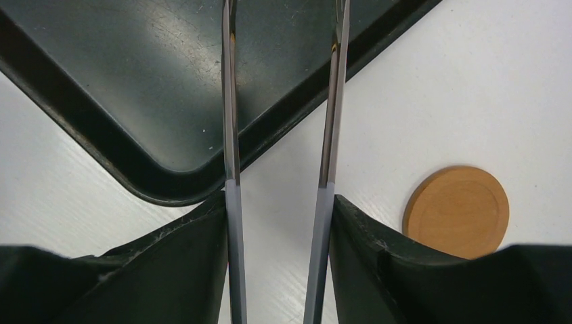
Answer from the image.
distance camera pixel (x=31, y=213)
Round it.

The estimated depth of pixel (x=31, y=213) from the camera is 0.18 meters.

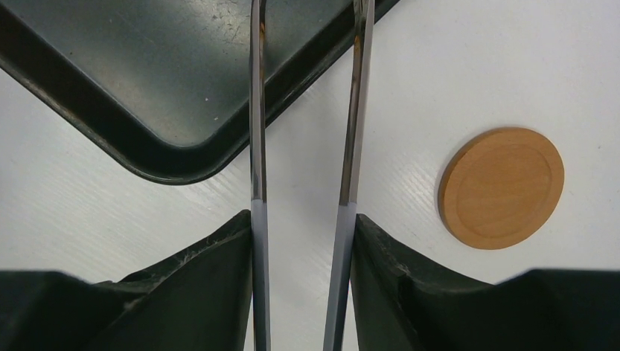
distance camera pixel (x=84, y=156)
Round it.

The estimated depth of pixel (x=84, y=156) from the camera is 0.18 meters.

